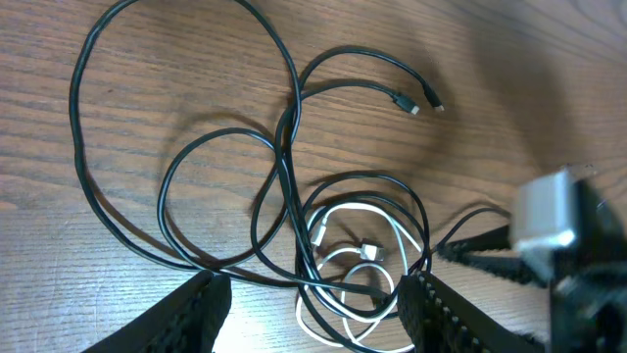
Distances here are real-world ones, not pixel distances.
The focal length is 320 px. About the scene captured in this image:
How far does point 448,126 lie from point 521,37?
14.9 centimetres

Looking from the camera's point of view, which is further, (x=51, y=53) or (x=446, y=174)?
(x=446, y=174)

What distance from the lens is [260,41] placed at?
24.8 cm

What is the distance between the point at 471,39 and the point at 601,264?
273mm

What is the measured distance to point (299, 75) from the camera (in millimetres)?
263

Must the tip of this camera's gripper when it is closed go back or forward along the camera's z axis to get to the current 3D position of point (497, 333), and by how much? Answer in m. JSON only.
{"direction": "back", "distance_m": 0.035}

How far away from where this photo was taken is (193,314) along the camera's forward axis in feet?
0.259

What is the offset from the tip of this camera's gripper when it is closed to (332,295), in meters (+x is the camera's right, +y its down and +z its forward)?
(0.015, 0.068, 0.178)

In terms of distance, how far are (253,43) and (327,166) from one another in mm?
116

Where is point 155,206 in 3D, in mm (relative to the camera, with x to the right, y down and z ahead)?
(-117, 21, 230)

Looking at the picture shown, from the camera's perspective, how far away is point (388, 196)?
309 millimetres

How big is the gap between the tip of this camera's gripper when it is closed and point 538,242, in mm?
114

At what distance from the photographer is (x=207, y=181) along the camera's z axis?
24.3 centimetres

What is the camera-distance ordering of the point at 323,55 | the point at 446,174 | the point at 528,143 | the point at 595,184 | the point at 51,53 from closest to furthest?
1. the point at 51,53
2. the point at 323,55
3. the point at 446,174
4. the point at 528,143
5. the point at 595,184

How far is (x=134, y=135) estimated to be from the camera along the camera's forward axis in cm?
22.1

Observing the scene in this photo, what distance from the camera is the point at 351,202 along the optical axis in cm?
28.9

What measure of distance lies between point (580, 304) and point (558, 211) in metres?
0.056

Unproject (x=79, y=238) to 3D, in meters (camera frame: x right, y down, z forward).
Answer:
(-0.160, 0.042, 0.214)

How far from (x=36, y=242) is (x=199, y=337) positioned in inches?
7.64

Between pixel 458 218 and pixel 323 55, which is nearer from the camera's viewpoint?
pixel 323 55

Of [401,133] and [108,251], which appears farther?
[401,133]

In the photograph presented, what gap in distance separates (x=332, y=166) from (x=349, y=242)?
0.074 m

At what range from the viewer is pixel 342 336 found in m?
0.292

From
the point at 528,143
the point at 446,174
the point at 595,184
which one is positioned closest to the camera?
the point at 446,174

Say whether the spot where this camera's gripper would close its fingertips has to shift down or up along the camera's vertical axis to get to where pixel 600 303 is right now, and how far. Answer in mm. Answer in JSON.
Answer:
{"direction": "down", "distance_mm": 27}

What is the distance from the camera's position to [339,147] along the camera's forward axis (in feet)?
0.931

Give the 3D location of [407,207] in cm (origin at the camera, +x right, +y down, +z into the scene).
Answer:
(9.1, 3.0, 31.9)
